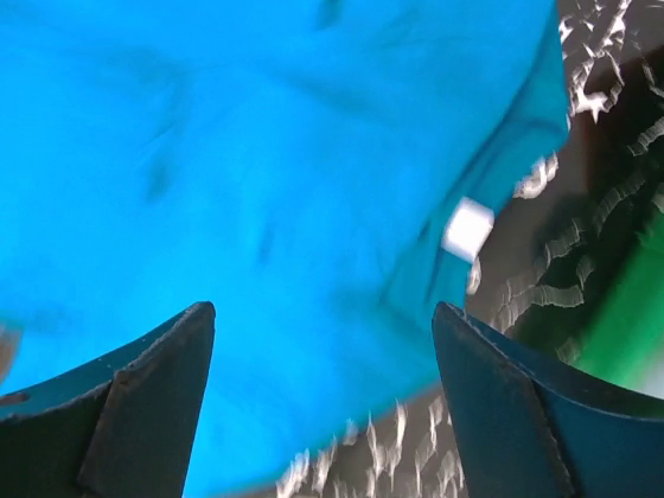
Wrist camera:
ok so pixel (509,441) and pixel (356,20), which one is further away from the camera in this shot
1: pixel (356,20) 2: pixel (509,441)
1
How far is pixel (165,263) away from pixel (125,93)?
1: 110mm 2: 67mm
1
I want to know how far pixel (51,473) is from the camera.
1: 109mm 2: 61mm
2
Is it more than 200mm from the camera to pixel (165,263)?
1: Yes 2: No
1
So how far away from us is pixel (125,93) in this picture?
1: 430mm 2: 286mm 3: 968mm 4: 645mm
2
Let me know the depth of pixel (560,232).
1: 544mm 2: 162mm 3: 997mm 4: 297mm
4
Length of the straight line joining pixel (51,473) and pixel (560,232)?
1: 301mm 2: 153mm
1
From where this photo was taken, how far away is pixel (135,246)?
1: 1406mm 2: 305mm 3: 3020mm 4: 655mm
2
